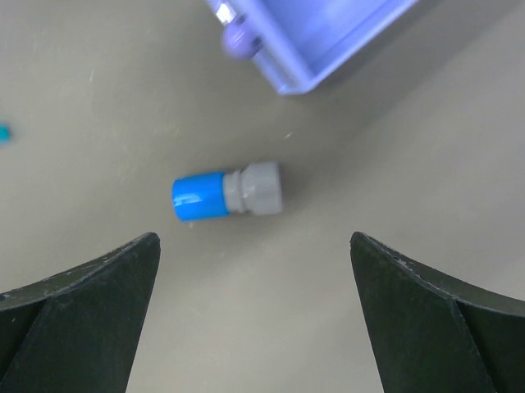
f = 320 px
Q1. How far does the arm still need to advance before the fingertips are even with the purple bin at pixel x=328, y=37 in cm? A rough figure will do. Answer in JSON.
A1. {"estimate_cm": 12}

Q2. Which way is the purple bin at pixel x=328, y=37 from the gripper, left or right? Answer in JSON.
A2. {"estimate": "right"}

